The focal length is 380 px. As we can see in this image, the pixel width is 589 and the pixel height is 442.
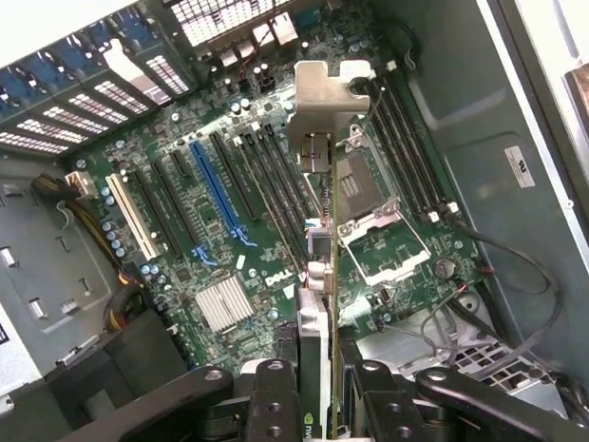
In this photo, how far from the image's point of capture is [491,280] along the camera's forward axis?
1.231 ft

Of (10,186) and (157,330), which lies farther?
(157,330)

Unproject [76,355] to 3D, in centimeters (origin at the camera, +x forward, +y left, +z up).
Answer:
(24.8, 14.7, -9.0)

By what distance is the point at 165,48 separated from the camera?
25.3 centimetres

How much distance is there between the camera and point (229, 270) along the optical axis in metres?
0.361

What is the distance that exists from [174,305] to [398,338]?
22.9 cm

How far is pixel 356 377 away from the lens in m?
0.103

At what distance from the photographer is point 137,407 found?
3.31 inches

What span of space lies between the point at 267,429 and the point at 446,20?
11.10 inches

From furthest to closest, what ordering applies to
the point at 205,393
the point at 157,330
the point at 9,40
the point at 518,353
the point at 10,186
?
1. the point at 157,330
2. the point at 518,353
3. the point at 10,186
4. the point at 9,40
5. the point at 205,393

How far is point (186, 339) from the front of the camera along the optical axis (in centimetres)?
36.5

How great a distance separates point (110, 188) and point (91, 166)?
0.030 meters

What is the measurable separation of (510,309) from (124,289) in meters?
0.361

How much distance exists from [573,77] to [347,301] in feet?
1.065

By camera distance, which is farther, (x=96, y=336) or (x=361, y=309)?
(x=361, y=309)

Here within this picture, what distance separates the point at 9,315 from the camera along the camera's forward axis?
21.8 centimetres

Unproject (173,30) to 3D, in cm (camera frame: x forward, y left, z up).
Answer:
(27.4, 8.9, 13.9)

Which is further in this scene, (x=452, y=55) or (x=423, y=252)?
(x=423, y=252)

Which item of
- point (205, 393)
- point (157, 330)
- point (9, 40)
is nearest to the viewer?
point (205, 393)

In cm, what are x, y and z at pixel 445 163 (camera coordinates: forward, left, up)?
(35.9, -14.5, 5.5)

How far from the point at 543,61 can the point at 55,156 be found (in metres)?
0.383

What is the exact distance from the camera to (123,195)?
34.1 cm

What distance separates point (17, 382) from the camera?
21.7 cm
